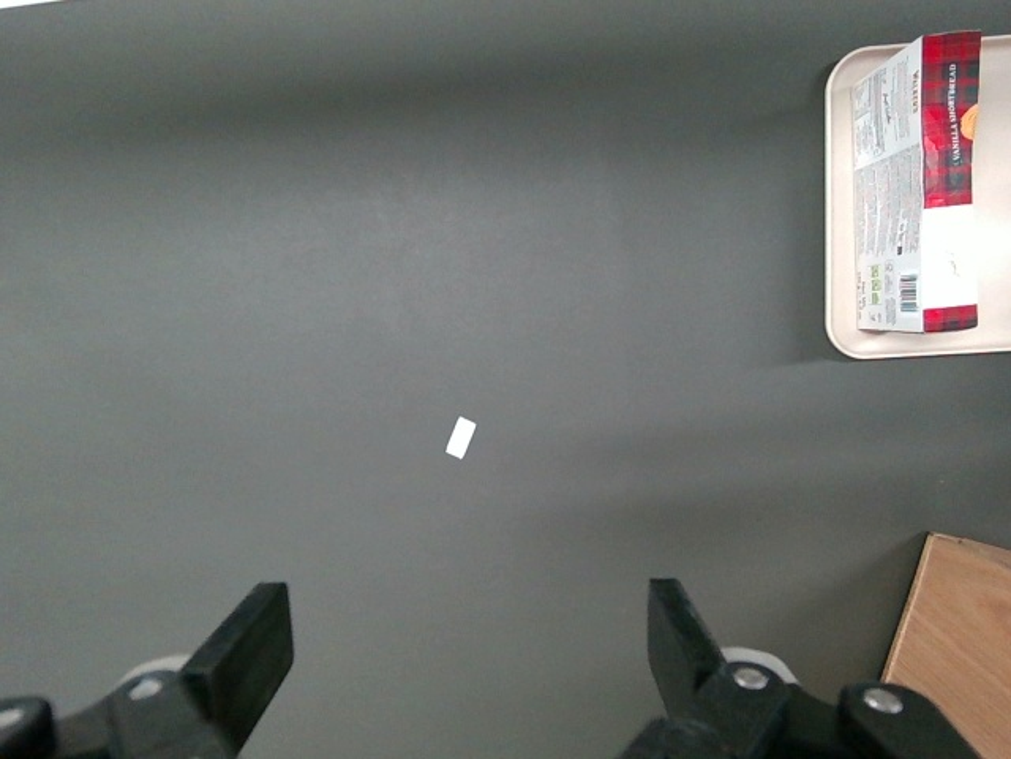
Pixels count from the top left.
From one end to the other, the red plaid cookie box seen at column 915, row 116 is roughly 0.205 m.
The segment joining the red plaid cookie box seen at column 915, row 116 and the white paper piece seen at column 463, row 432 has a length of 0.435 m.
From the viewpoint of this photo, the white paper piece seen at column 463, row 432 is 0.581 m away.
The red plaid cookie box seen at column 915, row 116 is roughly 0.092 m across.
